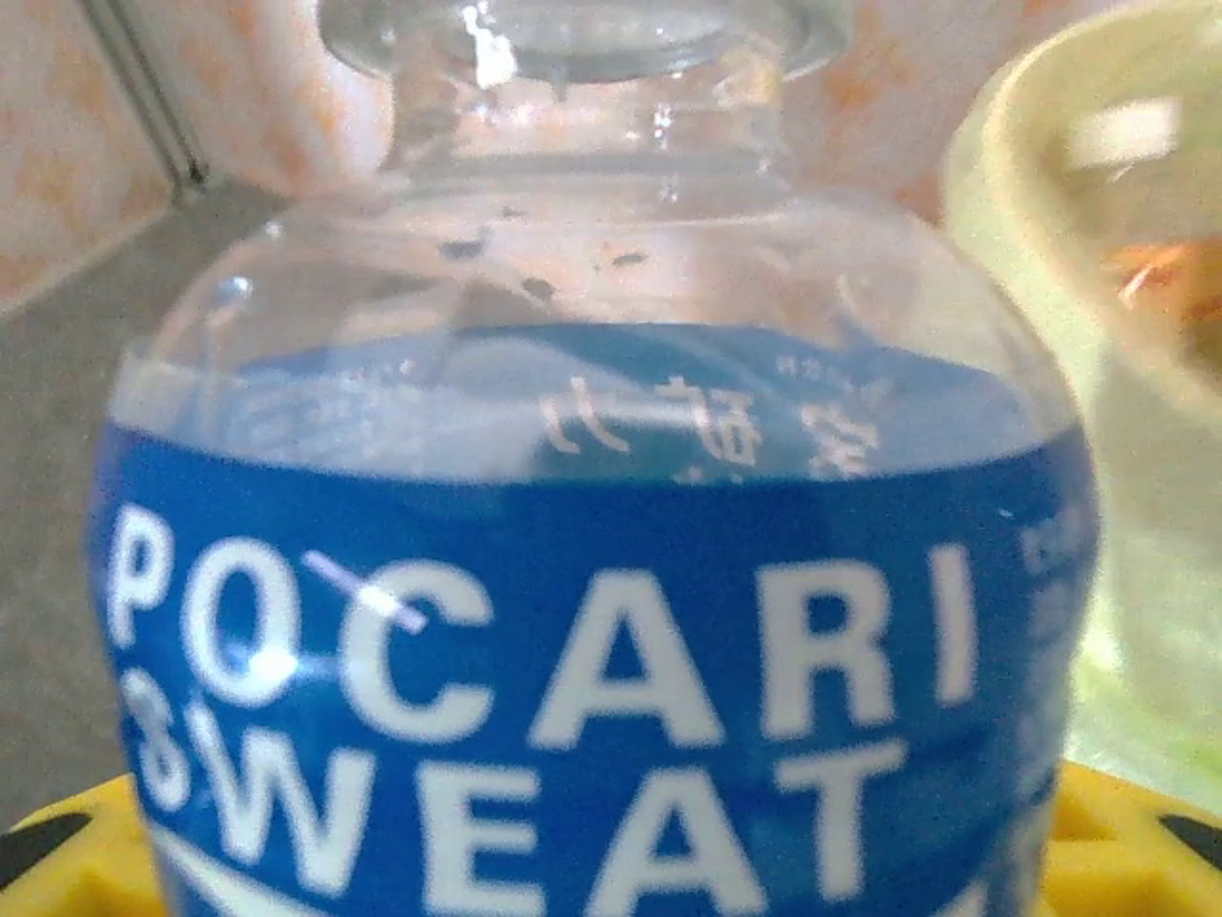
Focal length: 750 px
To fit around the white cap, the fingers should spread 2.1 cm.
The scene depth at the white cap is 27.6 cm.
